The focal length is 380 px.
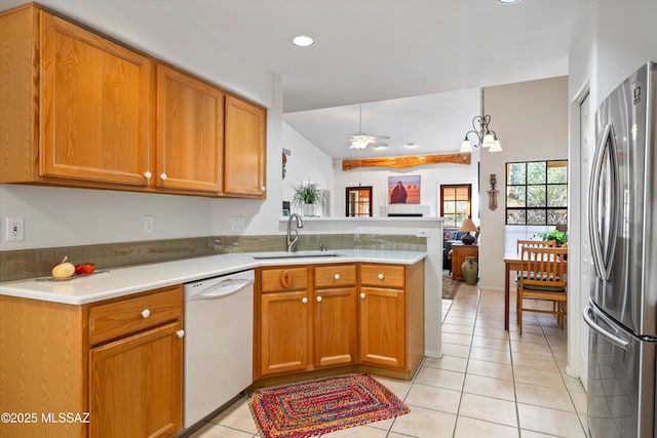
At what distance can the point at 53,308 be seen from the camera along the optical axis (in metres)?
1.56

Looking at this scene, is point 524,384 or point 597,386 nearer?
point 597,386

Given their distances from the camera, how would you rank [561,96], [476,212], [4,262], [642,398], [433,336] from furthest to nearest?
[476,212], [561,96], [433,336], [4,262], [642,398]

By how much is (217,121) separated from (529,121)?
16.7 feet

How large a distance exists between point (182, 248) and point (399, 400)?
1.86 m

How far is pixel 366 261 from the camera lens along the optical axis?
279 cm

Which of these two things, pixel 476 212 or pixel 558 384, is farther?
pixel 476 212

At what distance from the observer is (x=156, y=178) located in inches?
88.6

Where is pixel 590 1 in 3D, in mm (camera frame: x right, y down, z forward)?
(1571, -1303, 2299)

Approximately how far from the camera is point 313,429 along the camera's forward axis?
85.1 inches

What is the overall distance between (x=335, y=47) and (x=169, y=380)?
2.47m

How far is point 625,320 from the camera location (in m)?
1.49

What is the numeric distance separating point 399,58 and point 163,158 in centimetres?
199

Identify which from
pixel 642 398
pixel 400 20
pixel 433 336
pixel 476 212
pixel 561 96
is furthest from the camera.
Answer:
pixel 476 212

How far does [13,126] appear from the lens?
1.71m

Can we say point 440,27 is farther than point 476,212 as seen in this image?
No

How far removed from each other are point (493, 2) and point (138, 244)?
2.68m

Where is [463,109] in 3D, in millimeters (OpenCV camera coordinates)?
(2563, -2086, 7289)

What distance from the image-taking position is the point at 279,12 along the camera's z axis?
8.01 ft

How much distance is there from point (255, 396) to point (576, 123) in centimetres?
303

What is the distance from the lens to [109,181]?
1976 mm

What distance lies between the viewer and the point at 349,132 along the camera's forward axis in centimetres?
911

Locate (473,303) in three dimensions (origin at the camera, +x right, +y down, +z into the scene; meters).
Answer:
(1.99, 1.16, 5.27)
